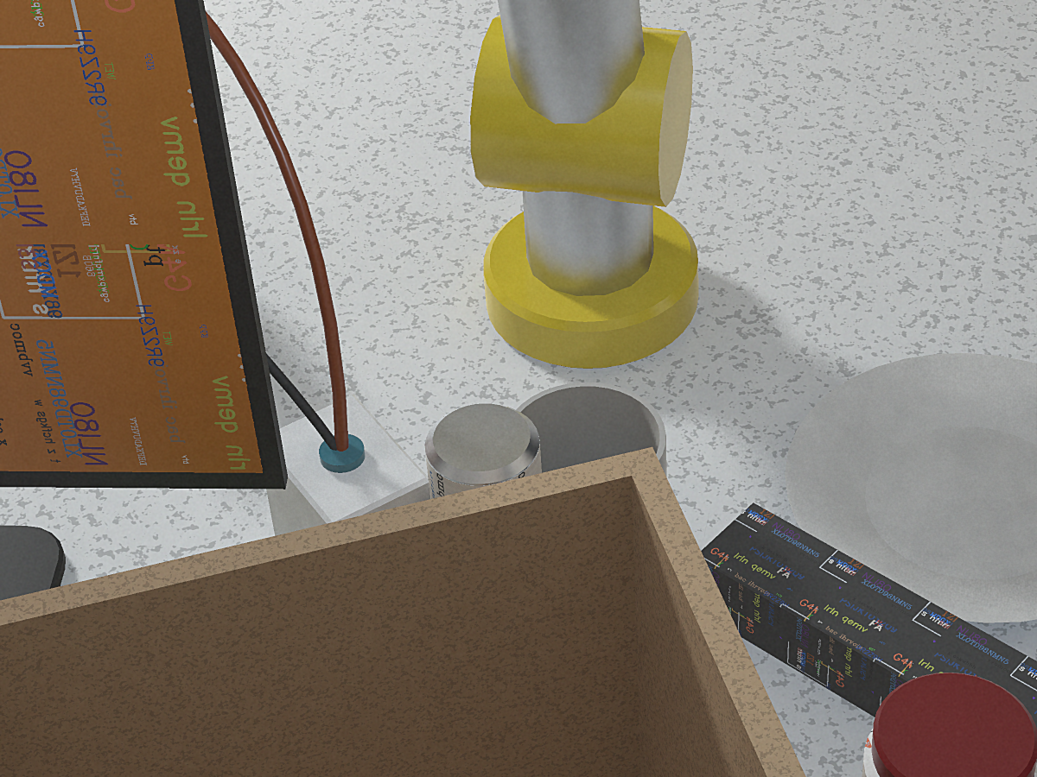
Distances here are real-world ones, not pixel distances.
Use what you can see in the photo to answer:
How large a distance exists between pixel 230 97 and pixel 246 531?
39.7 centimetres

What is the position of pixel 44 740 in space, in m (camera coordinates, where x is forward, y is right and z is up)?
(0.900, -0.189, -0.141)

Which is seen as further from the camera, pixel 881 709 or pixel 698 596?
pixel 881 709

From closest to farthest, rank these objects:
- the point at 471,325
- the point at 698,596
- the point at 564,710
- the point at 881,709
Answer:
the point at 698,596 < the point at 881,709 < the point at 564,710 < the point at 471,325

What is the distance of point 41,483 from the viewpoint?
1.034m

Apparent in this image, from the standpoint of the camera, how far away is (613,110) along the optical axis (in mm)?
1163

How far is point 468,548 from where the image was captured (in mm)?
894

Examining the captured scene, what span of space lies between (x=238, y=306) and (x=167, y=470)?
0.109 meters

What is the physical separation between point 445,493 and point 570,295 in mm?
254

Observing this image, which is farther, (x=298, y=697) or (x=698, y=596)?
(x=298, y=697)

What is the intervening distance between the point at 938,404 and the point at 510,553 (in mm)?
392

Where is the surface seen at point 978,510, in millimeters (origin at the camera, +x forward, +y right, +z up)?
(1163, 238, -63)

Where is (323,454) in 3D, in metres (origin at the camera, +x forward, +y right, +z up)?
(1.077, -0.093, -0.032)

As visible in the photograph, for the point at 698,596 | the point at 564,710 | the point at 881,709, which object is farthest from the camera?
the point at 564,710

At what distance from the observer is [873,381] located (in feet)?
3.996

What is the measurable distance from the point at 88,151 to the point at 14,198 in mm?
42

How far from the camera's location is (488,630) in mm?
929

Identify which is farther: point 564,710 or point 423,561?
point 564,710

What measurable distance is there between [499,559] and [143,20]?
0.830 ft

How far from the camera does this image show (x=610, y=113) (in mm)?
1164

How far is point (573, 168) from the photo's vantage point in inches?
46.58

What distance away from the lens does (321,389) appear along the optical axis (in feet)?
4.146

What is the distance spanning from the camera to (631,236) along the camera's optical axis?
4.062 feet
